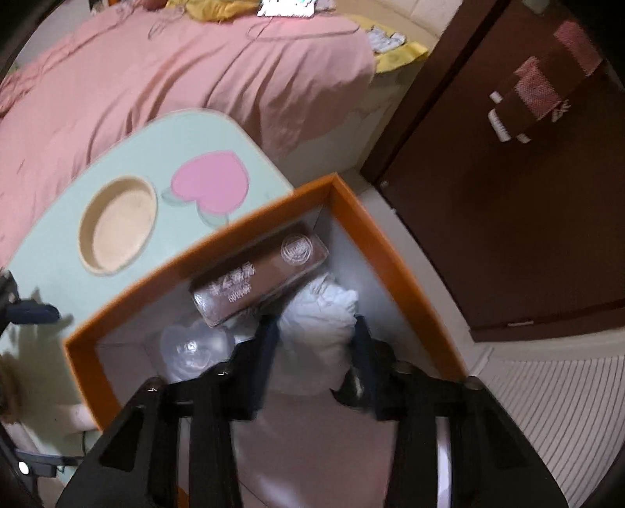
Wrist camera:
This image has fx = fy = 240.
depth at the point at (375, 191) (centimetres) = 83.9
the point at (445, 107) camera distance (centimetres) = 41.9
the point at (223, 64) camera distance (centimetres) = 27.4
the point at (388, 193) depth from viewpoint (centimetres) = 80.0
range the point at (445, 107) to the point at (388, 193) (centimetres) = 40.3
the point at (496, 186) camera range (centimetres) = 42.8
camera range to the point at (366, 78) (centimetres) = 36.3
